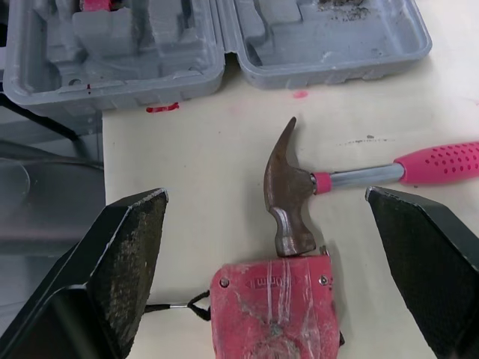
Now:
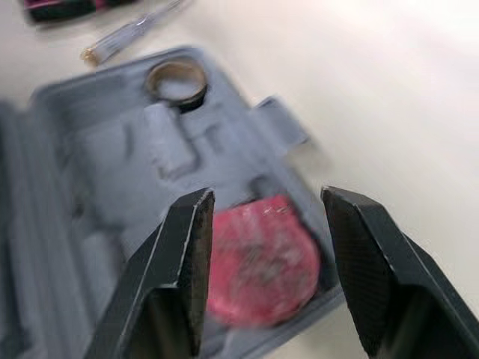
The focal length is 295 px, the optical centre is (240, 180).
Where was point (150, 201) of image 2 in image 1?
out of view
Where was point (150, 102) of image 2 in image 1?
out of view
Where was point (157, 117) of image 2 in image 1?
out of view
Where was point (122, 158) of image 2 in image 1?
out of view
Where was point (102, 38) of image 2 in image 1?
out of view
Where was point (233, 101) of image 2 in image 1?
out of view
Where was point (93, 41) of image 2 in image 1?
out of view
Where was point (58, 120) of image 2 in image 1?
out of view
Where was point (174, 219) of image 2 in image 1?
on the gripper
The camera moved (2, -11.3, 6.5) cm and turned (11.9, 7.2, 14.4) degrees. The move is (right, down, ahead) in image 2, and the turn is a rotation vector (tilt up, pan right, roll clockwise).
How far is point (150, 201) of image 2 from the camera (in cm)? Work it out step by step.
Same point in image 1: out of view, so can't triangulate
Depth ≈ 17.7 cm
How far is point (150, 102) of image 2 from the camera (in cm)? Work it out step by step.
Same point in image 1: out of view, so can't triangulate
Depth ≈ 21.3 cm
